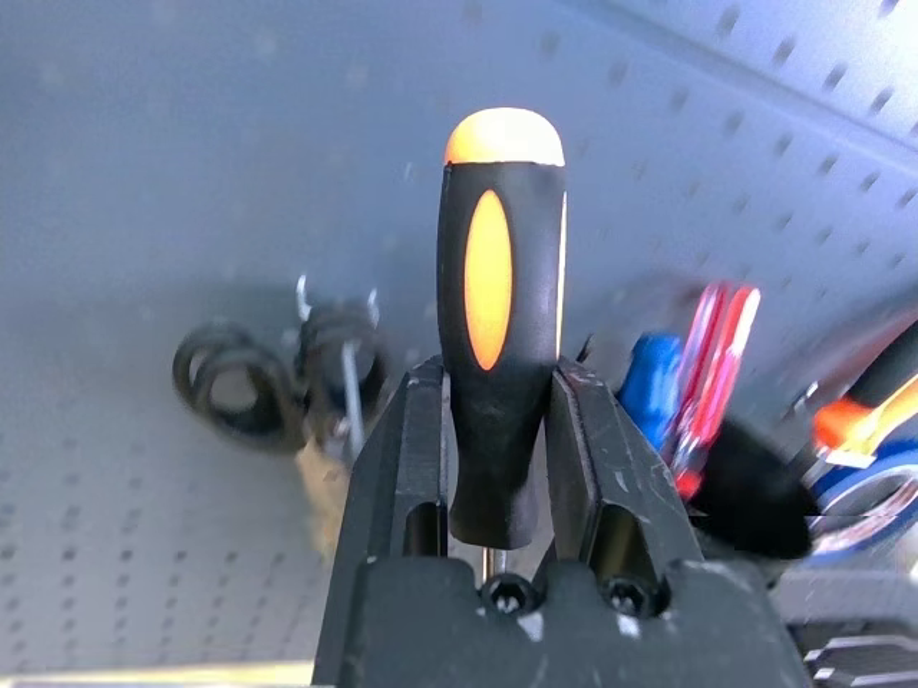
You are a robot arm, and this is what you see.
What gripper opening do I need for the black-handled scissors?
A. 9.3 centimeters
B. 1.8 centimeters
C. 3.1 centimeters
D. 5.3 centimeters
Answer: C
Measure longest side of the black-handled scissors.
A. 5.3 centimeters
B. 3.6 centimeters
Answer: A
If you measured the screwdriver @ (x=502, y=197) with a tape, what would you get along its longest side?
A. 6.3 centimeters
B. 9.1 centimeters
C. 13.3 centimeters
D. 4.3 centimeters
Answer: B
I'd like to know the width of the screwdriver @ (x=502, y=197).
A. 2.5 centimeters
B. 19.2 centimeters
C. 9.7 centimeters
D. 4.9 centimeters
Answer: A
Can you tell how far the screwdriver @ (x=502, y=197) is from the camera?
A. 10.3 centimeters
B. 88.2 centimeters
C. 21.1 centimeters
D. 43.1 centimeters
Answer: A
